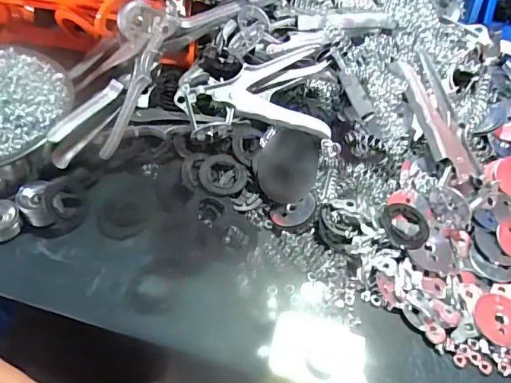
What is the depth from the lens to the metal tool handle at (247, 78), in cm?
49.2
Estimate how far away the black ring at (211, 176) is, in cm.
44.3
